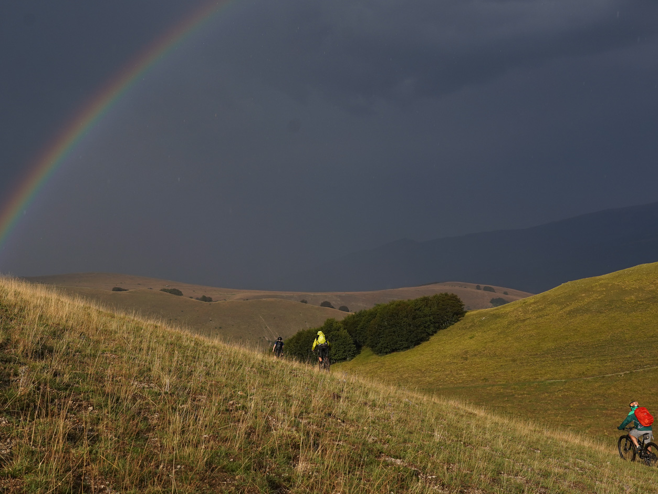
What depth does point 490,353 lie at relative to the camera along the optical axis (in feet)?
174

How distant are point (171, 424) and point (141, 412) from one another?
82 cm

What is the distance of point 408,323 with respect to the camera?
68.2m

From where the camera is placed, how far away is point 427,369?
53.2m

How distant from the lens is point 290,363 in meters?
19.1

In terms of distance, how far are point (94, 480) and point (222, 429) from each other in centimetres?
251

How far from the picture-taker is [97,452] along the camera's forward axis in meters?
5.47

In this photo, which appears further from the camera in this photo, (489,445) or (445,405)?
(445,405)

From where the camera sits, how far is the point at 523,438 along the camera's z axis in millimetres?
15520

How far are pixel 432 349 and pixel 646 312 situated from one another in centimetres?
2350

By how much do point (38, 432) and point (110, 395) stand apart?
6.16 feet

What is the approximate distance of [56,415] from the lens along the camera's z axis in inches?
244

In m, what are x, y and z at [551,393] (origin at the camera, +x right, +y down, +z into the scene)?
(17.53, 11.68, 37.75)

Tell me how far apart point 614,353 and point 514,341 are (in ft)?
39.2

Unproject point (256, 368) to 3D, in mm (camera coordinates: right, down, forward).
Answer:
(-2289, 3742, 13988)

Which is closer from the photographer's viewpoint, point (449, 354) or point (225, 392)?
point (225, 392)

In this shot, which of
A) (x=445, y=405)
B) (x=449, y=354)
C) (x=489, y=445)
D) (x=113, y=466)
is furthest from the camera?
(x=449, y=354)

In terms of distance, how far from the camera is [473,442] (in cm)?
1188

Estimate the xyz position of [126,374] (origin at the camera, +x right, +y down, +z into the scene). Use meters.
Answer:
(-4.07, 2.57, 8.90)

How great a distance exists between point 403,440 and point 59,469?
6.84m

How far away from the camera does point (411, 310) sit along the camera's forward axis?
229 ft

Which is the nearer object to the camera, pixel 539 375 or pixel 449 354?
pixel 539 375

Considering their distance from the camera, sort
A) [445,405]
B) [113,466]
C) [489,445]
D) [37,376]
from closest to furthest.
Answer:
1. [113,466]
2. [37,376]
3. [489,445]
4. [445,405]
